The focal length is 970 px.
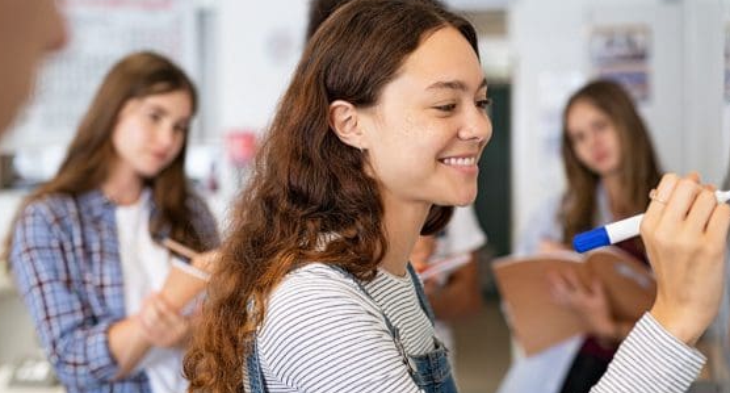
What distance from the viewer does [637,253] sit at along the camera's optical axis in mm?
2104

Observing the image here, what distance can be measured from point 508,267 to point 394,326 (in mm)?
1101

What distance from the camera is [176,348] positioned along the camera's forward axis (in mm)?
1642

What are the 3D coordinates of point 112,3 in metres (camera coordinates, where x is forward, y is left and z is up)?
(4.81, 1.24, 0.95)

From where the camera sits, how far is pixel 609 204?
232cm

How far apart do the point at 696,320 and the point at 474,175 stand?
0.28 meters

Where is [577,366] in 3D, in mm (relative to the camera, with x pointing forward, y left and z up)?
(2119, -466, -372)

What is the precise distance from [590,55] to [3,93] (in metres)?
3.63

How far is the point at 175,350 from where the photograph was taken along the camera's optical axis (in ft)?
5.41

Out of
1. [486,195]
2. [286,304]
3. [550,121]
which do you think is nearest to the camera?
[286,304]

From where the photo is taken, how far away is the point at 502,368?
516 centimetres

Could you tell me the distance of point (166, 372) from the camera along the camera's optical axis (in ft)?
5.37

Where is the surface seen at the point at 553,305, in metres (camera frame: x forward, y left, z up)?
(2.16, -0.42, -0.24)

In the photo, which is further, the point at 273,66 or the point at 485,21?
the point at 485,21

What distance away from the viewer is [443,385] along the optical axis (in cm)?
105

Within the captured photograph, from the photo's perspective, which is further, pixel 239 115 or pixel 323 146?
pixel 239 115

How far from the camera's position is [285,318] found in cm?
88

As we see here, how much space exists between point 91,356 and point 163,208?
0.36 m

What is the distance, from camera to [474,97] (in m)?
1.00

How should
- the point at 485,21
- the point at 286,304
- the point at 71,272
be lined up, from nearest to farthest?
the point at 286,304 → the point at 71,272 → the point at 485,21

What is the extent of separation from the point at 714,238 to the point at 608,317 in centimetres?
131

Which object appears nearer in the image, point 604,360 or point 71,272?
point 71,272

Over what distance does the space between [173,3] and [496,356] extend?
8.52ft
